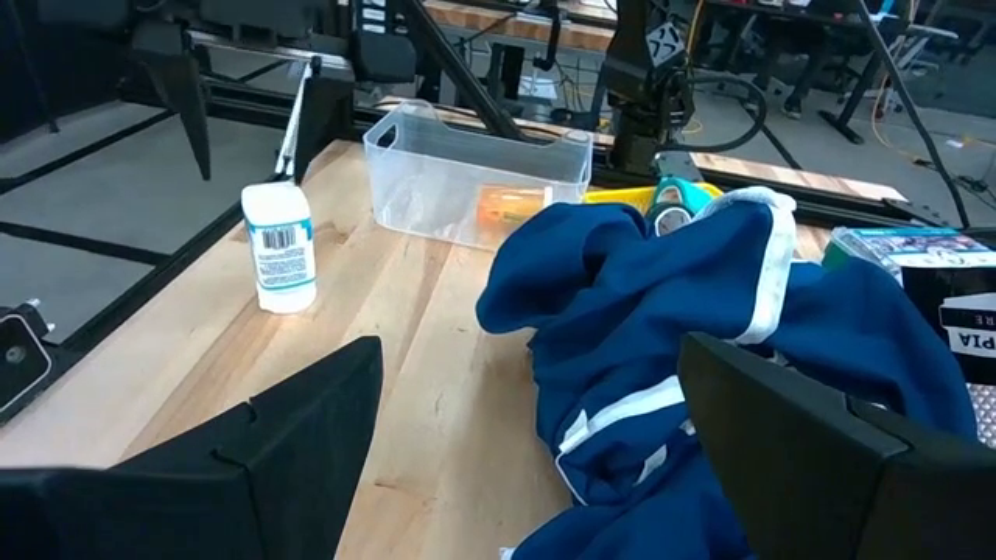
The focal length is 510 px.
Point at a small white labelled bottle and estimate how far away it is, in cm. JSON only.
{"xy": [274, 203], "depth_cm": 32.2}
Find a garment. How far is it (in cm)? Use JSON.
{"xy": [613, 288], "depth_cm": 22.1}
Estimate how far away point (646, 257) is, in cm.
22.1
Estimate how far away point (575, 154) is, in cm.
52.3
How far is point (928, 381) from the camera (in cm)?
19.1
